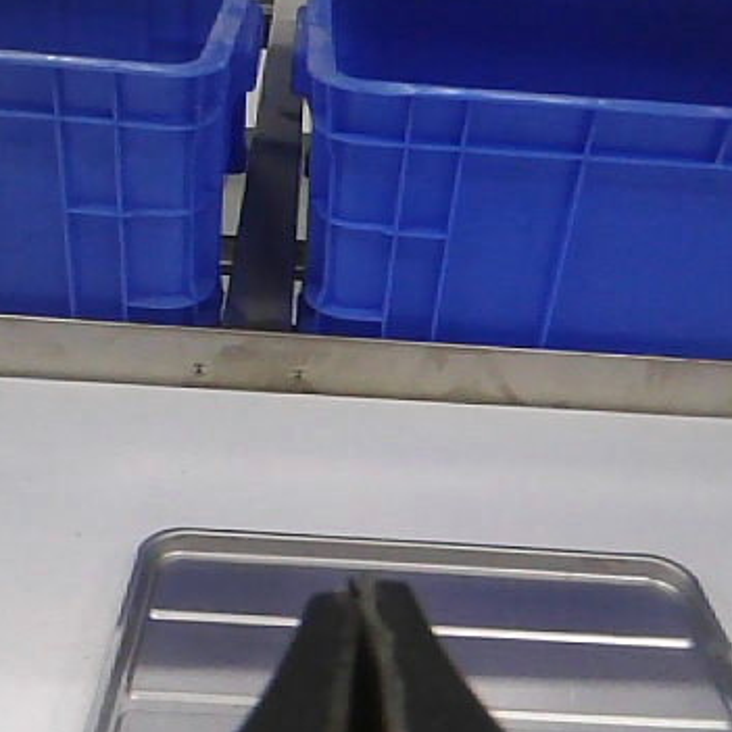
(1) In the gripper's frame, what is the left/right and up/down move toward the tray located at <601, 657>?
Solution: right by 9.7 centimetres, then down by 17.2 centimetres
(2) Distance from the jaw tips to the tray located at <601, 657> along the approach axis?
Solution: roughly 24.5 centimetres
